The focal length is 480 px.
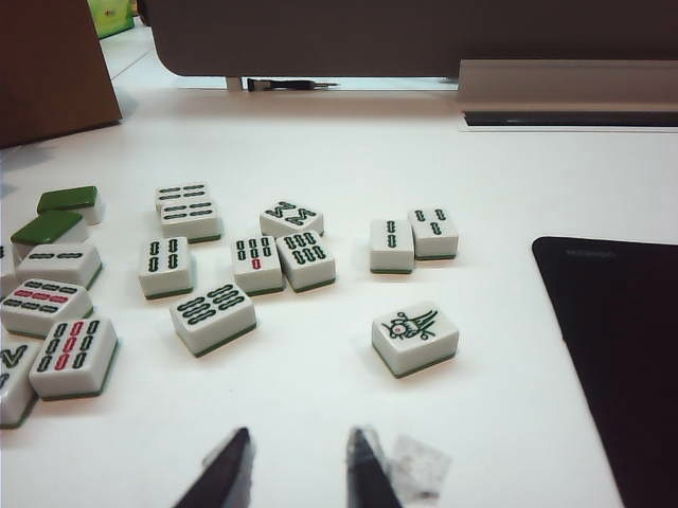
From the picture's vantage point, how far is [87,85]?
57.0 cm

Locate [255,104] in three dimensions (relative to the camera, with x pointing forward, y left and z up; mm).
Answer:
(676, 129, 212)

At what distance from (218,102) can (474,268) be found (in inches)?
18.77

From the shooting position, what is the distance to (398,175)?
49.5cm

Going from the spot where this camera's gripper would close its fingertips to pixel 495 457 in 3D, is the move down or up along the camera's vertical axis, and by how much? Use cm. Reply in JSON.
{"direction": "down", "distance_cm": 6.3}

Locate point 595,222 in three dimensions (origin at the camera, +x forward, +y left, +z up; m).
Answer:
(0.420, -0.215, 0.028)

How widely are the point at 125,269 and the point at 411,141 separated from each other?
1.141 feet

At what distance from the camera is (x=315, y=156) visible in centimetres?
53.5

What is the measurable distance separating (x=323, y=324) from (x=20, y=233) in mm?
245

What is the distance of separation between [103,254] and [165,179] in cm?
13.3

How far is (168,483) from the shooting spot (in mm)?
229

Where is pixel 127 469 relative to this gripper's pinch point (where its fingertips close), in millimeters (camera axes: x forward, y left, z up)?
(140, 98, -66)

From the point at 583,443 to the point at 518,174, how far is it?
31.4 centimetres

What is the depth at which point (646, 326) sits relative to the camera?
0.311 meters

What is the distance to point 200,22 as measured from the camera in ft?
2.163

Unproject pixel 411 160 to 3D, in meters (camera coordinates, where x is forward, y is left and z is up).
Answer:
(0.524, -0.069, 0.104)

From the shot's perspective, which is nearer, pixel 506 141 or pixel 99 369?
pixel 99 369

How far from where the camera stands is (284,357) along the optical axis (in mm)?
294

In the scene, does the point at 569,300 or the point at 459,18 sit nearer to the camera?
the point at 569,300

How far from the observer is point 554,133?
0.583m

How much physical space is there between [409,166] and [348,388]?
0.300 meters

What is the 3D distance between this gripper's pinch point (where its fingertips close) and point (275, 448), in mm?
163

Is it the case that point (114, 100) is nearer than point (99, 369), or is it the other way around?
point (99, 369)

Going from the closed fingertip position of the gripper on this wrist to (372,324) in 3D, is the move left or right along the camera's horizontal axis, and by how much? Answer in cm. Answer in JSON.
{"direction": "right", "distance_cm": 2.4}

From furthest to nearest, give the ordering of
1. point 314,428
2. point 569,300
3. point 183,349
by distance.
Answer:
point 569,300, point 183,349, point 314,428

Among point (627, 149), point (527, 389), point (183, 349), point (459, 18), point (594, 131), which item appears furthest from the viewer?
point (459, 18)

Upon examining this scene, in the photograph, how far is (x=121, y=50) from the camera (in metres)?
0.929
